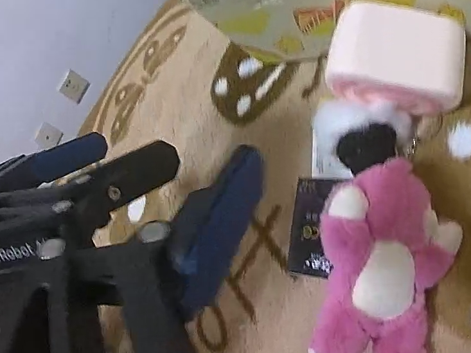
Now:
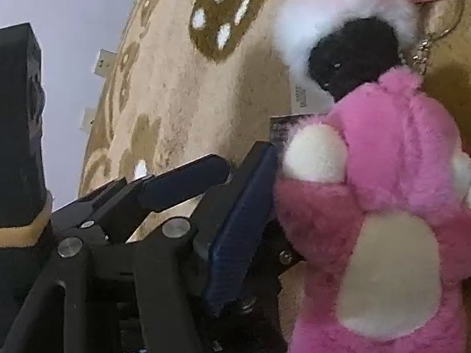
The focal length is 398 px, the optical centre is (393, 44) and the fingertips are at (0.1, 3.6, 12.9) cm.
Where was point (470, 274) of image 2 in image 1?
[431, 285]
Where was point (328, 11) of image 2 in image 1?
[358, 114]
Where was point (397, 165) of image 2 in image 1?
[396, 213]
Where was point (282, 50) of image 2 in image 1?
[318, 133]
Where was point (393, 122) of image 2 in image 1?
[396, 188]
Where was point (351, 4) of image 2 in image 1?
[374, 113]
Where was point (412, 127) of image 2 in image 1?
[406, 192]
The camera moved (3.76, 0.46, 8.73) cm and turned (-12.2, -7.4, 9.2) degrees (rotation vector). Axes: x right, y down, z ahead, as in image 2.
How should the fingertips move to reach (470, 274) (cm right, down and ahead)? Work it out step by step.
Same point in image 1: (431, 285)
Lens distortion: too large to triangulate
Estimated depth ≈ 11.4 cm
Right of the camera ≈ 2.5 cm
Down from the camera ≈ 7.6 cm
From the fingertips = (right, down, depth) - fingertips = (2.5, 7.6, 11.4) - (0.1, 3.6, 12.9) = (2.4, 4.0, -1.5) cm
Would closing now pinch that exact spot? no
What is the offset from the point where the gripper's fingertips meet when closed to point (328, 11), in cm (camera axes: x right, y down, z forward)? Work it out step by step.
Same point in image 1: (358, 114)
Lens distortion: small
Corrected for the turn = (358, 114) rotated by (12.2, 7.4, -9.2) degrees = (414, 29)
Parallax in x = 414 - 328 = 86 px
Pixels from centre = 414 - 393 = 21 px
Depth = (focal length * move right - pixels from centre * move ahead) / parallax = (398 * 3.76 - 21 * 8.73) / 86 = (1496.48 - 183.33) / 86 = 1313.15 / 86 = 15.3 cm
Right of the camera = (x - centre x) * depth / focal length = (328 - 393) * 15.3 / 398 = -2.5 cm
Down from the camera = (y - centre y) * depth / focal length = (11 - 44) * 15.3 / 398 = -1.3 cm
From the fingertips = (right, down, depth) - fingertips = (-2.5, -1.3, 15.3) - (0.1, 3.6, 12.9) = (-2.6, -4.9, 2.4) cm
Would closing now pinch that exact spot? no
